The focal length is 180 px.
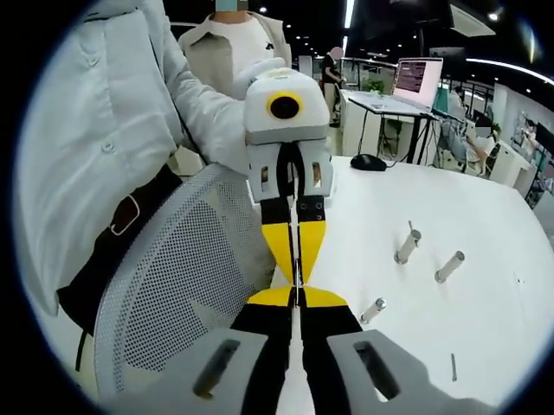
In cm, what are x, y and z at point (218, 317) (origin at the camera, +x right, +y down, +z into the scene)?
(-9.5, 14.9, 20.7)

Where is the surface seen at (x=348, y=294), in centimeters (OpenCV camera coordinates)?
(8.6, 12.1, 23.1)

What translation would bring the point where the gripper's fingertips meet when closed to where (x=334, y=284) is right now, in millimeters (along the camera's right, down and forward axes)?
(64, 48, 121)

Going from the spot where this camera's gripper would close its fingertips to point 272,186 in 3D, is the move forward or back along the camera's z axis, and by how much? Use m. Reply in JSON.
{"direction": "forward", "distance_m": 0.025}

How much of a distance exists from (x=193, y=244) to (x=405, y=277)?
1.039 ft

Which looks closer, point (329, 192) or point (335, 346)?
point (335, 346)

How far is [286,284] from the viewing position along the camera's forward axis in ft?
0.833

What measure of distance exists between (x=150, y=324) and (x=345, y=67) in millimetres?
5668

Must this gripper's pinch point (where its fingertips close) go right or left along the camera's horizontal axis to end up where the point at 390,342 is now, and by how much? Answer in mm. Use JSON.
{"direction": "right", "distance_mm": 33}

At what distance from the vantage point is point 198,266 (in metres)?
0.210

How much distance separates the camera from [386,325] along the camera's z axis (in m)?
0.184

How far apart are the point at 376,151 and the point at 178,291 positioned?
2.066 m

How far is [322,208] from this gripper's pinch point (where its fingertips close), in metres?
0.067

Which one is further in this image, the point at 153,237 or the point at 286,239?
the point at 153,237

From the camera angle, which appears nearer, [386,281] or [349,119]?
[386,281]

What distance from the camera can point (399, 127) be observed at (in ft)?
6.589

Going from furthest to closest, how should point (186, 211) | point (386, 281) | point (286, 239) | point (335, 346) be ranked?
point (386, 281) → point (186, 211) → point (286, 239) → point (335, 346)

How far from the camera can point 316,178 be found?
0.150m

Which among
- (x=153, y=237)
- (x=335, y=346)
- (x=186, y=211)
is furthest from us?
(x=186, y=211)

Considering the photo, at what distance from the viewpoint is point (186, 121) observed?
24.6cm

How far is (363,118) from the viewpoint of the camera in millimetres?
1684

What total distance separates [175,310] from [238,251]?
133 millimetres

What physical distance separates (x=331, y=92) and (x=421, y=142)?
2.278 meters

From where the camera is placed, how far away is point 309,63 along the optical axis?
4.203 metres

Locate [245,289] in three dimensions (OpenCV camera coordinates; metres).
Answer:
(-0.066, 0.125, 0.262)

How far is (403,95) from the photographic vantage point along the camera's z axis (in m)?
0.582

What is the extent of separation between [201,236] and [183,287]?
0.073 m
